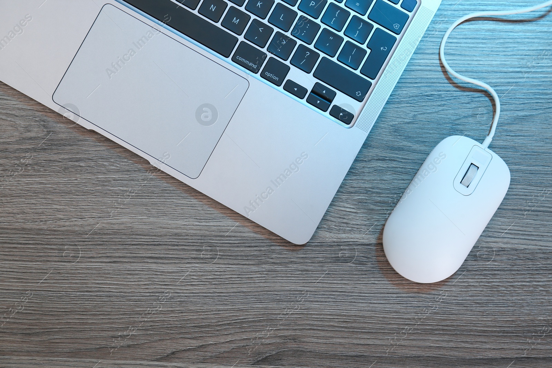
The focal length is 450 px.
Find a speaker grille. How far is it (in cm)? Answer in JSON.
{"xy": [394, 70], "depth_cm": 33.1}
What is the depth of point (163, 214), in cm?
35.6
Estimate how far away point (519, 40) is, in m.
0.360
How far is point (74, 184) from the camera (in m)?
0.359
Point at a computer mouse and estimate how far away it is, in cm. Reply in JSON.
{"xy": [445, 209], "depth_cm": 31.6}
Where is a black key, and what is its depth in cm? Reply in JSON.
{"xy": [342, 79], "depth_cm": 32.5}
